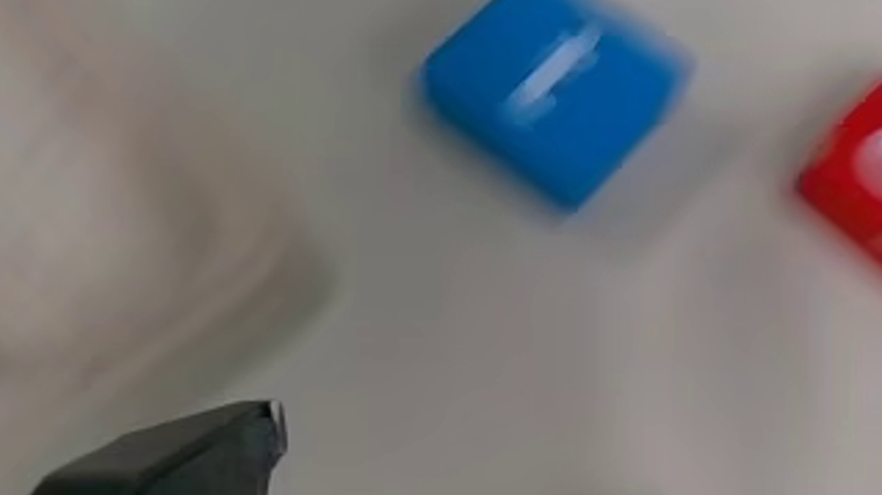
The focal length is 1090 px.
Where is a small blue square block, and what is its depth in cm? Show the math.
Pixel: (551, 81)
Opposite edges: (472, 20), (636, 142)
Size in the image = sqrt((636 - 472)^2 + (142 - 20)^2) = 204 px
Actual size: about 3.3 cm
Distance from the camera = focal length * actual size / size in the image = 1090 * 3.3 / 204 = 17.6 cm
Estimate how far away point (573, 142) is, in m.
0.17
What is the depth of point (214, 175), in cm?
16.3
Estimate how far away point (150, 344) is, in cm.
15.1
